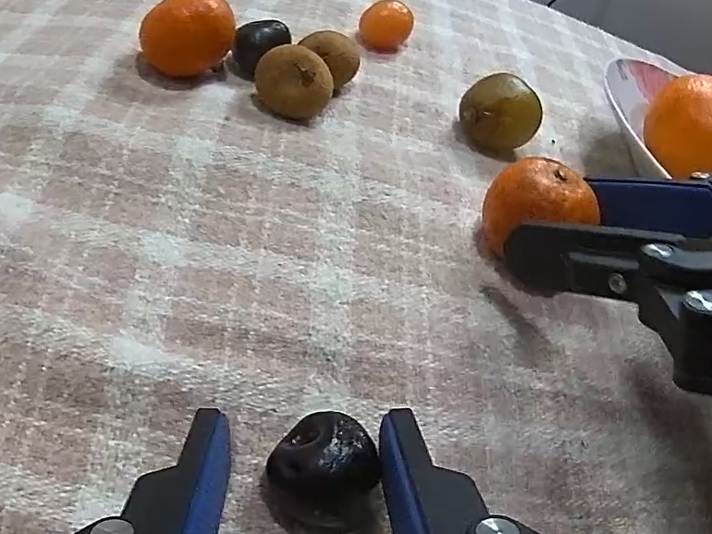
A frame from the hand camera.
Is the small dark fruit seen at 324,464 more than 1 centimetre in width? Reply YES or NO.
YES.
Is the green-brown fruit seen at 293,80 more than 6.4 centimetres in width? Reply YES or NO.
NO.
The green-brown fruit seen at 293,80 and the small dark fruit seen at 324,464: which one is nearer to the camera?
The small dark fruit.
